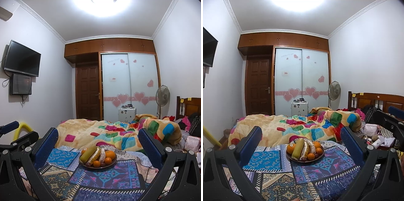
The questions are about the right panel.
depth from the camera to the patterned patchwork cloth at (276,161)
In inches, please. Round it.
15

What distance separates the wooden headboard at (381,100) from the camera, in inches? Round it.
42

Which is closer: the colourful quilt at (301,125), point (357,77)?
colourful quilt at (301,125)

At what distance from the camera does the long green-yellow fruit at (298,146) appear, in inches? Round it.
15

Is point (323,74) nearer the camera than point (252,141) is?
No.

